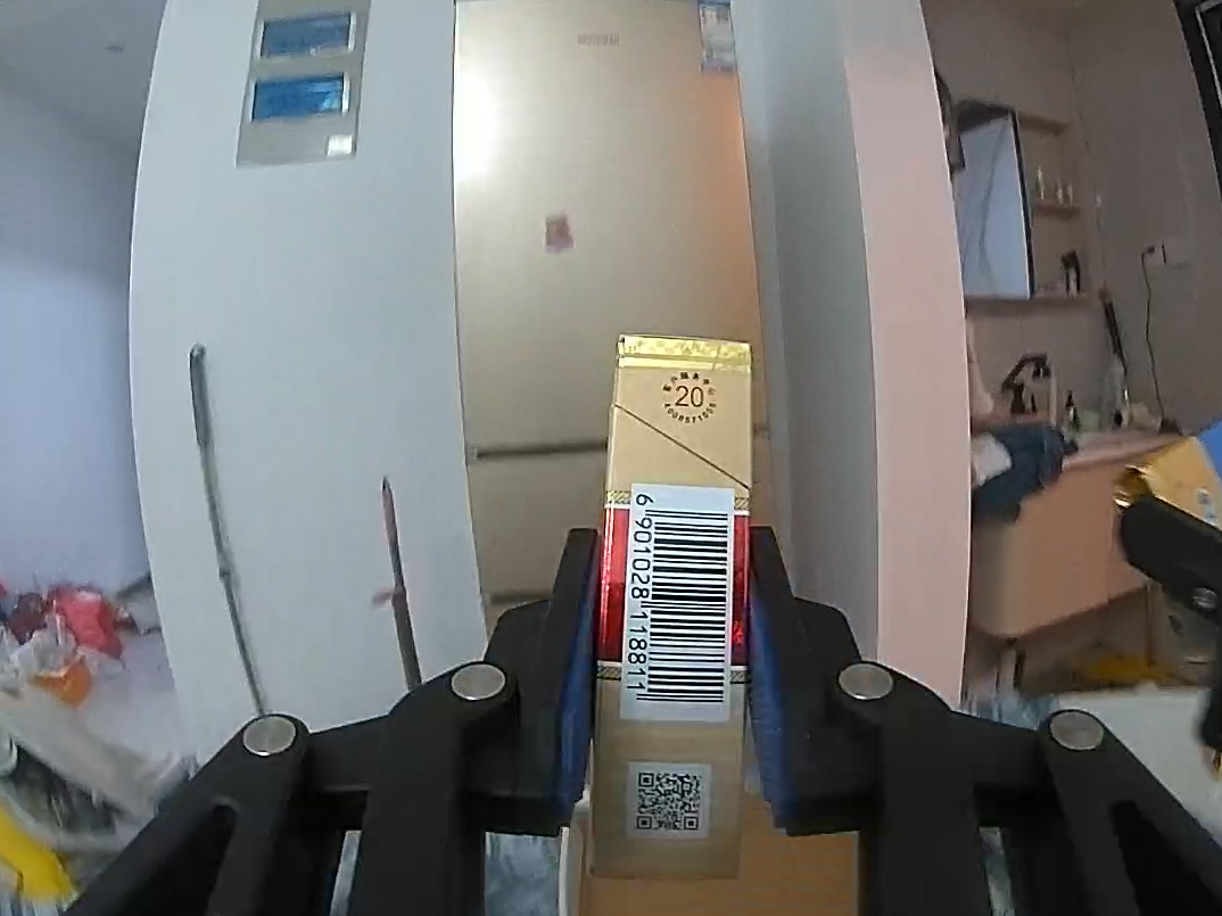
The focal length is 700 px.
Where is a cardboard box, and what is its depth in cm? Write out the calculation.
Pixel: (679, 443)
Edges: (598, 605), (745, 610)
Size in pixels = √((745 − 598)² + (610 − 605)²) = 147 px
True size ≈ 2.1 cm
Distance from the camera = focal length × true size / size in pixels = 700 × 2.1 / 147 = 10.0 cm
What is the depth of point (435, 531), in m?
1.563
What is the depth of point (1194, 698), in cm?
48.1
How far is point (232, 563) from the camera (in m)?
1.439
